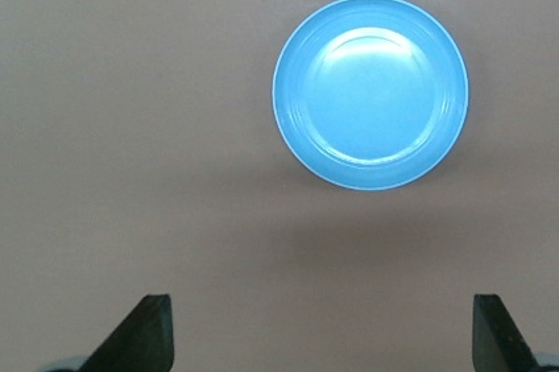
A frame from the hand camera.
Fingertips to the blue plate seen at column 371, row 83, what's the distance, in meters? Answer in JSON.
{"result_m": 0.382}
